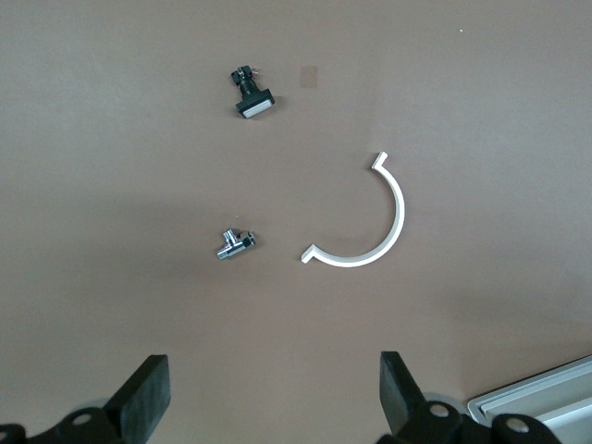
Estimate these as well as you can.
Depth to pixel x=248, y=42, please. Answer in m. Format: JSON Answer: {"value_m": 0.486}
Give the depth of the cabinet seen at x=545, y=403 relative to the camera. Answer in m. Format: JSON Answer: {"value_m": 0.546}
how far away is the white C-shaped strip seen at x=393, y=231 from the camera in this shot
Answer in m. Format: JSON Answer: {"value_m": 0.516}
How much distance separates the camera from pixel x=59, y=189? Answer in m. Format: JSON Answer: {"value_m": 0.530}
how far is it pixel x=508, y=311 to the cabinet seen at x=545, y=403
Answer in m. Format: JSON Answer: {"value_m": 0.152}
Depth reading at pixel x=67, y=182? Answer in m. Format: JSON Answer: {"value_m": 0.527}
